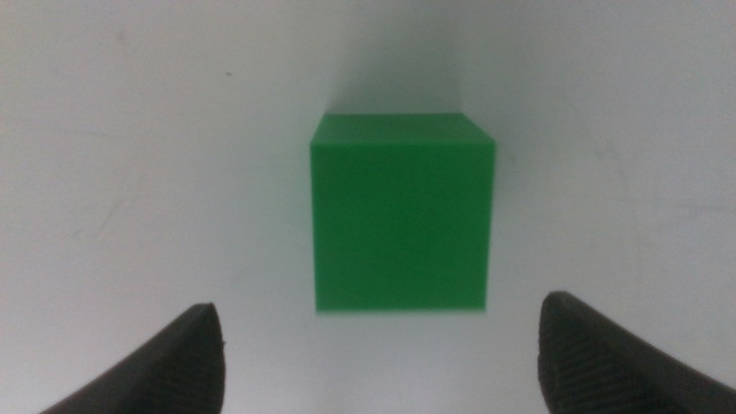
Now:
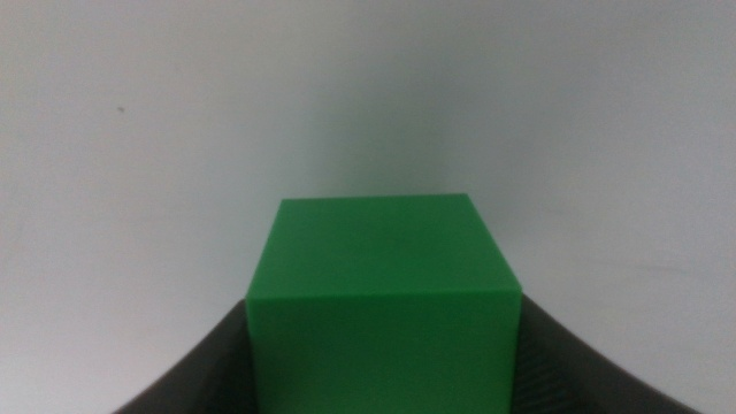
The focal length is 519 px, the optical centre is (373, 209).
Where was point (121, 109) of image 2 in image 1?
[237, 75]
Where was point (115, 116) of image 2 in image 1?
[232, 82]
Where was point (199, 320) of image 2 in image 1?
[297, 265]
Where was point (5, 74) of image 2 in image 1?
[144, 48]
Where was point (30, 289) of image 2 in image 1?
[155, 238]
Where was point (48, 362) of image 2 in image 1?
[167, 306]
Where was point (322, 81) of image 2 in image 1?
[405, 43]
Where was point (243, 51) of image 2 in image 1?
[338, 20]
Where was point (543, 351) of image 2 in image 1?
on the gripper
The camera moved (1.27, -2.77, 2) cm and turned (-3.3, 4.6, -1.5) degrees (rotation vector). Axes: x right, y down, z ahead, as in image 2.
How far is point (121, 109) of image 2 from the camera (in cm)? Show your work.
Same point in image 1: (237, 75)
Lens distortion: small
With the camera's turn undone = (237, 75) rotated by (3.3, -4.6, 1.5) degrees = (193, 35)
Disparity in y = 35 - 109 = -74 px
Pixels from centre = 35 - 209 = -174 px
Depth = (focal length · move down - pixels from centre · move ahead) / disparity = (519 · (-2.77) - (-174) · 2) / (-74) = (-1437.63 - (-348)) / (-74) = -1089.63 / (-74) = 14.7 cm
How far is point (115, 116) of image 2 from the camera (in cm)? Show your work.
Same point in image 1: (232, 82)
Lens distortion: small
With the camera's turn undone = (232, 82) rotated by (3.3, -4.6, 1.5) degrees = (187, 42)
Disparity in y = 42 - 116 = -74 px
Pixels from centre = 42 - 209 = -167 px
Depth = (focal length · move down - pixels from centre · move ahead) / disparity = (519 · (-2.77) - (-167) · 2) / (-74) = (-1437.63 - (-334)) / (-74) = -1103.63 / (-74) = 14.9 cm
